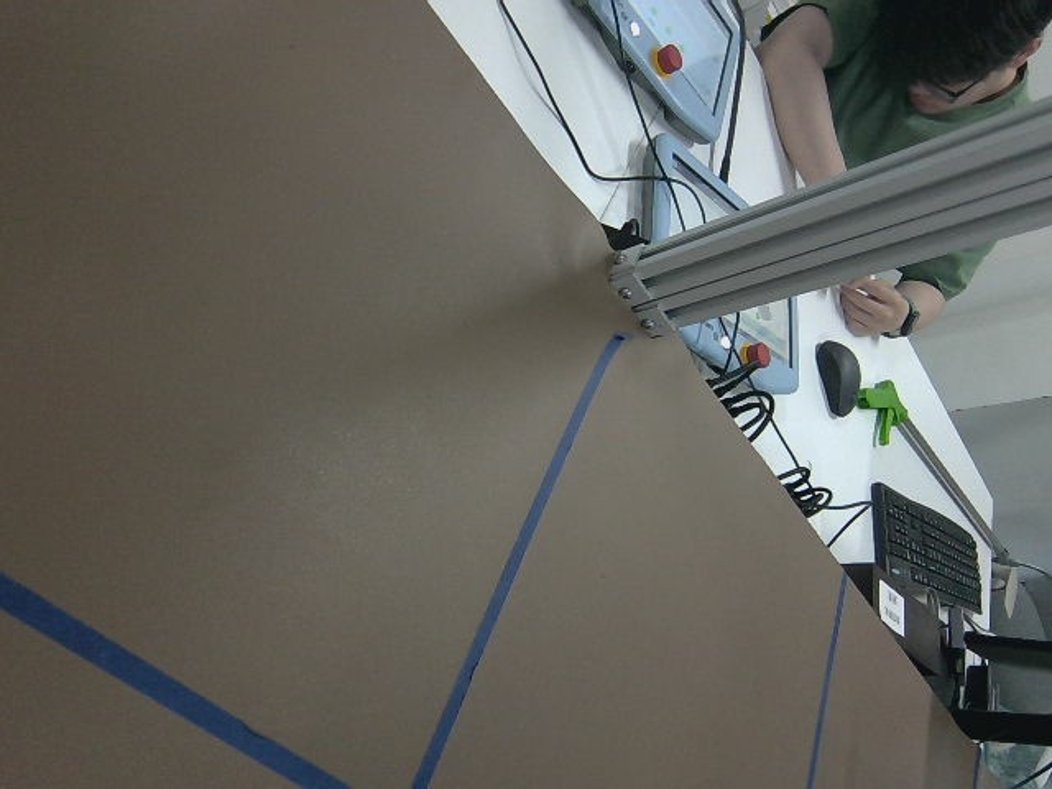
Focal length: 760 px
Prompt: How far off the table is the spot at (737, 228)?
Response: About 0.109 metres

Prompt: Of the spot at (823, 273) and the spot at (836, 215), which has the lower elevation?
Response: The spot at (823, 273)

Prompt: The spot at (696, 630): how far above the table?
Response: About 0.000 metres

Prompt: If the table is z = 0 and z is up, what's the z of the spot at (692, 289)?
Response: About 0.058 metres

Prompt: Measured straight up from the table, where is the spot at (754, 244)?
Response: About 0.113 metres

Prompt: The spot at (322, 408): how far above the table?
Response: About 0.000 metres

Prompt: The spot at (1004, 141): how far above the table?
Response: About 0.261 metres

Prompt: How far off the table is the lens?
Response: About 0.328 metres

